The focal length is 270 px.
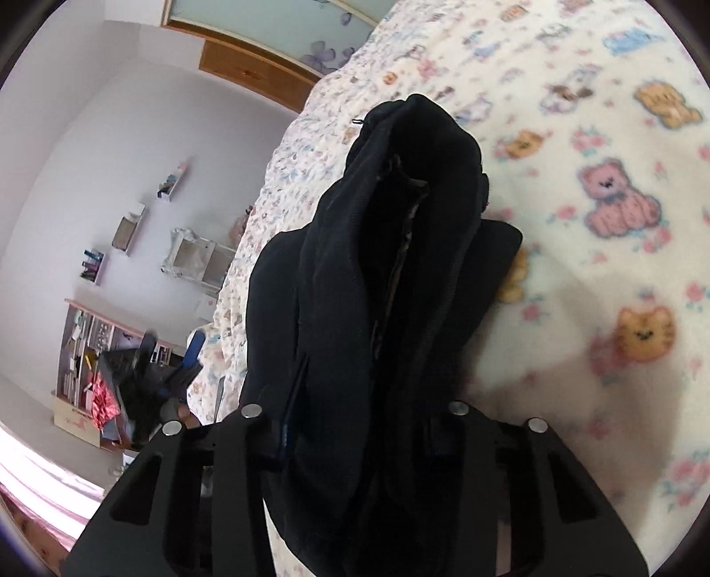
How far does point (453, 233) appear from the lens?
97 mm

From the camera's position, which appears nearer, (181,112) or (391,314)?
(391,314)

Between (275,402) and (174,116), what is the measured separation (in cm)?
344.7

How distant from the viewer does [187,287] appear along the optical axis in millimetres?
2144

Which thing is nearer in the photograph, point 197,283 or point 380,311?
point 380,311

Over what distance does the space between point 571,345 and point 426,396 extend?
0.182 feet

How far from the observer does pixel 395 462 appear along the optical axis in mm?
77

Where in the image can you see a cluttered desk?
[89,337]

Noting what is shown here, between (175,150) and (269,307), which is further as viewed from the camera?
(175,150)

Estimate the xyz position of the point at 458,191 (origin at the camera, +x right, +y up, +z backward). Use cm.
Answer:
(4.1, 3.9, -9.8)

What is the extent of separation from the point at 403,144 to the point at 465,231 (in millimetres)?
42

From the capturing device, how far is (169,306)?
6.668 feet

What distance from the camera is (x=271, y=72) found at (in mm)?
2288

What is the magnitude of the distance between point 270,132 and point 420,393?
3.44 meters

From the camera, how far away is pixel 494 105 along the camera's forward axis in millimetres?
136

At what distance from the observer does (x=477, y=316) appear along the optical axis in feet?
0.32

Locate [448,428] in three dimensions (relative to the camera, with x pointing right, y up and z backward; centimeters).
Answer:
(2.9, -4.3, -7.3)

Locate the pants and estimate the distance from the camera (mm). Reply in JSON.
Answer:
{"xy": [400, 222], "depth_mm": 104}

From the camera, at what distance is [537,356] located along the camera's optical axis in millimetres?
79
